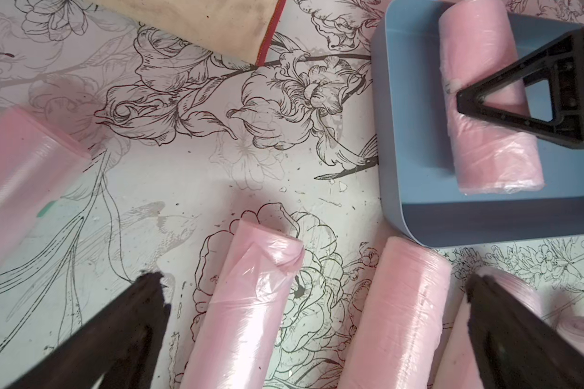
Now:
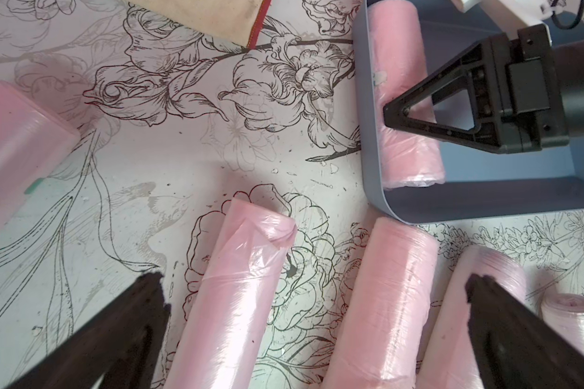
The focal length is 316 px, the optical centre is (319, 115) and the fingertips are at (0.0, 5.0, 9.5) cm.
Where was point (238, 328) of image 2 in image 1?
[245, 355]
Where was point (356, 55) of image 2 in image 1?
[372, 68]
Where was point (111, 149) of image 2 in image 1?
[121, 169]
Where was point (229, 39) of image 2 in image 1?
[238, 57]
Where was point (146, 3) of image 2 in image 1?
[155, 22]
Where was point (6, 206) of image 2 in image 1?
[20, 227]
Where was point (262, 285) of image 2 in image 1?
[269, 311]
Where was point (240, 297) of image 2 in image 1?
[247, 323]
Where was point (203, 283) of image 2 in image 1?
[211, 306]
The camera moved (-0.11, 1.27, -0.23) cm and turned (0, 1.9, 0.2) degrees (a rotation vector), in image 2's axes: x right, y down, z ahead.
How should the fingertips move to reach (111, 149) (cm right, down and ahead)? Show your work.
Same point in image 1: (121, 169)
Lens distortion: small, but non-square pixels can throw off triangulation
Depth by eye: about 20.8 cm
Right of the camera: about -13.6 cm
Down from the camera: about 2.1 cm
From the fingertips = (right, down, depth) - fingertips = (-13.6, 2.1, 20.8) - (0.0, 5.0, 9.5) = (-13.6, -2.9, 11.3) cm
Would the fingertips close on that exact spot? no
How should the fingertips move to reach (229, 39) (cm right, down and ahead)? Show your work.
Same point in image 1: (238, 57)
Lens distortion: small, but non-square pixels can throw off triangulation
Depth by eye: about 23.9 cm
Right of the camera: about -6.7 cm
Down from the camera: about -5.3 cm
From the fingertips = (right, down, depth) - fingertips = (-6.7, -5.3, 23.9) - (0.0, 5.0, 9.5) = (-6.7, -10.3, 14.4) cm
Would the fingertips close on that exact spot? no
